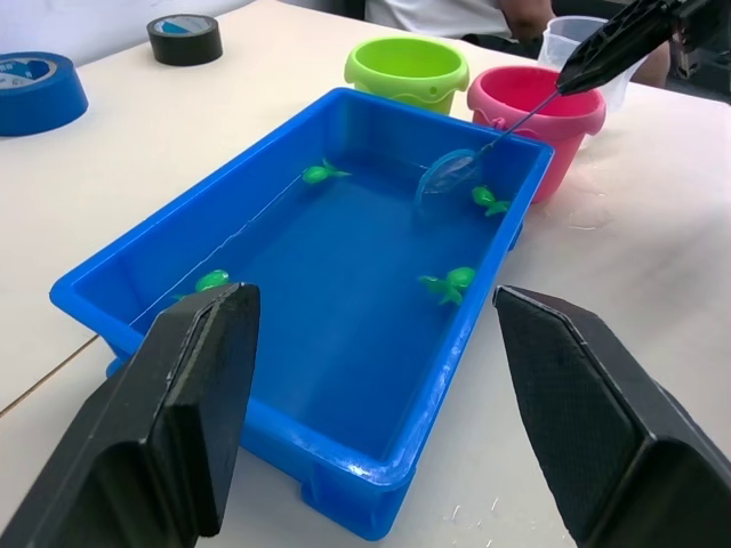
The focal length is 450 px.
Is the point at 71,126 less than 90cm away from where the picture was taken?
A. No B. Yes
B

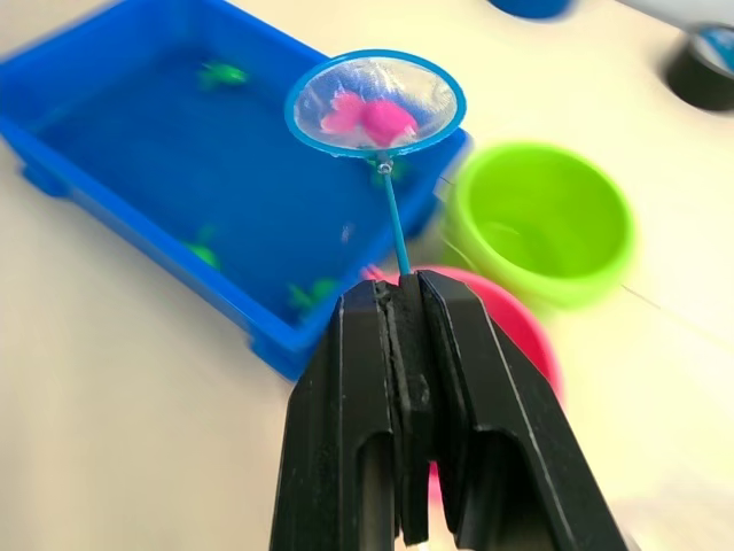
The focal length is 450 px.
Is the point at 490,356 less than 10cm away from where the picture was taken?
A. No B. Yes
B

